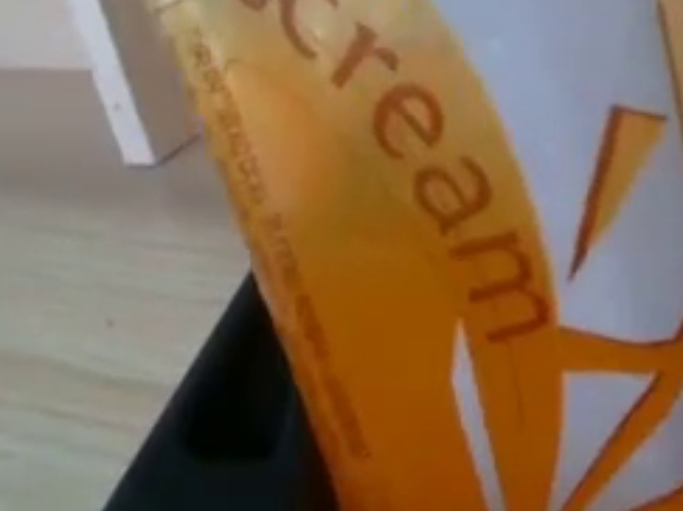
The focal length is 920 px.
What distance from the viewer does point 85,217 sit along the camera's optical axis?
0.358m

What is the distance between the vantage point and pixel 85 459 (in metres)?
0.238

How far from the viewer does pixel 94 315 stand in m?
0.297

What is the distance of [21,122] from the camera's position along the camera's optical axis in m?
0.471

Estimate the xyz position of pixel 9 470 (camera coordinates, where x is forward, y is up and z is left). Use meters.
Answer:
(0.243, -0.052, 0.079)

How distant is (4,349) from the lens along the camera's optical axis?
0.292m

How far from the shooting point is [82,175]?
0.394 m

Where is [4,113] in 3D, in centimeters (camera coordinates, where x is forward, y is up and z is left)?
(48.9, 7.1, 16.5)

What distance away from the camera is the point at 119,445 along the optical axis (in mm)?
239

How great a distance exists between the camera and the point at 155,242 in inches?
12.88

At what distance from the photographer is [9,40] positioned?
543mm

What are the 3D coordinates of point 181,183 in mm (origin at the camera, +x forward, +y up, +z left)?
(367, 28, 59)
